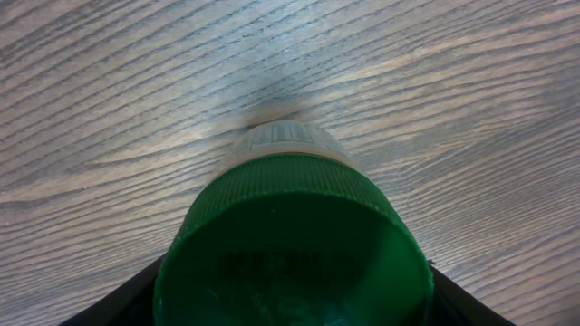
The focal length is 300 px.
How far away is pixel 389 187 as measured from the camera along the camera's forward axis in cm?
20.9

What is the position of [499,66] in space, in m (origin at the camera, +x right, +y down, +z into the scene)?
(0.141, -0.065, 0.196)

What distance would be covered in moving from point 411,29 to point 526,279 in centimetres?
21.5

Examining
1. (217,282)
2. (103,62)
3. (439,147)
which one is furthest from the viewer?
(439,147)

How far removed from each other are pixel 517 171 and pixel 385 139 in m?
0.103

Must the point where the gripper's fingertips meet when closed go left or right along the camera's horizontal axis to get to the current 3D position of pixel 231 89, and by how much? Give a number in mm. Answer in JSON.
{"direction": "left", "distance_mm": 37}

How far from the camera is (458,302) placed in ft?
0.210

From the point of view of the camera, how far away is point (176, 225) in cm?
20.4

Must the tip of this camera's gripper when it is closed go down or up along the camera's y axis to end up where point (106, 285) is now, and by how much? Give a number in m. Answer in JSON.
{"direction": "down", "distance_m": 0.054}

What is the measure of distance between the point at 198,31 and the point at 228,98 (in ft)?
0.144

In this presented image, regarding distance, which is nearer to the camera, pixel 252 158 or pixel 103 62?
pixel 252 158

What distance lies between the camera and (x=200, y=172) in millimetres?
198

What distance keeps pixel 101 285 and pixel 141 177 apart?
0.088 meters

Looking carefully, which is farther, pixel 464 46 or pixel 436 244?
pixel 436 244

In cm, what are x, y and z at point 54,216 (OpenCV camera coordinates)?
(-16.0, 3.6, 19.8)

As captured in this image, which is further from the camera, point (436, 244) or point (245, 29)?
point (436, 244)

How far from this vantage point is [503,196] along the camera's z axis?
21.6 cm

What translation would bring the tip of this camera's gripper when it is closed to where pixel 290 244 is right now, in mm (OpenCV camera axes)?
(1, -16, -32)

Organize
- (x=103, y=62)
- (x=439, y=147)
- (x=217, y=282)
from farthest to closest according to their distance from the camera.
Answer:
(x=439, y=147) → (x=103, y=62) → (x=217, y=282)

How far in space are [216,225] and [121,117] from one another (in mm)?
162

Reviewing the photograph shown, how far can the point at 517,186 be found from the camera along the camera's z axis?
0.705 ft

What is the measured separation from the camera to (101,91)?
18.4 cm

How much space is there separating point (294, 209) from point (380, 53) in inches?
6.35

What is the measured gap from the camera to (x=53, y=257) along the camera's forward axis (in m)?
0.204

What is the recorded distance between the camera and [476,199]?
0.705 feet

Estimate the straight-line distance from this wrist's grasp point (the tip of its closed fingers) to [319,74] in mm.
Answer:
133

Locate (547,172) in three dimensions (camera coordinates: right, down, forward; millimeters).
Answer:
(189, 7, 214)
